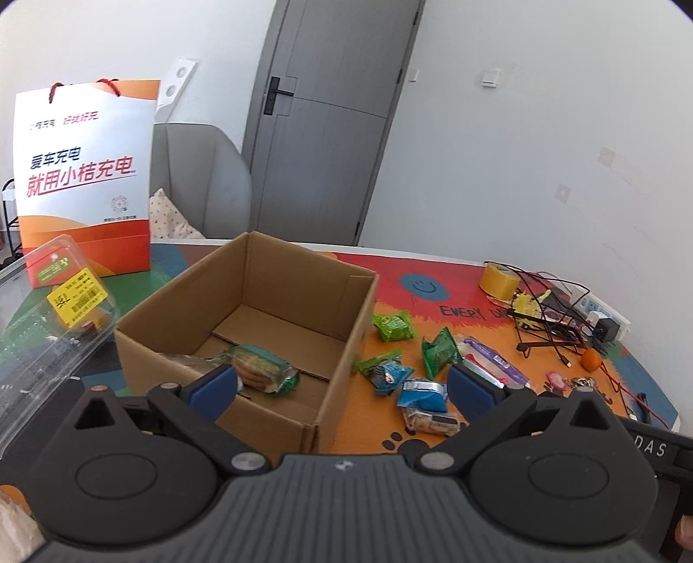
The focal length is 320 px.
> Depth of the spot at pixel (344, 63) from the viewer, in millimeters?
~1567mm
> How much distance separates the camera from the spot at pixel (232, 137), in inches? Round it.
~65in
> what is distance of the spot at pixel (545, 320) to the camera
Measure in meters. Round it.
~0.55m
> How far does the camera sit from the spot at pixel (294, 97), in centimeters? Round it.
~161cm
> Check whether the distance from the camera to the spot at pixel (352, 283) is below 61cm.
yep
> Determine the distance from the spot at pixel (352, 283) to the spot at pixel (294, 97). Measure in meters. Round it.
~1.72m
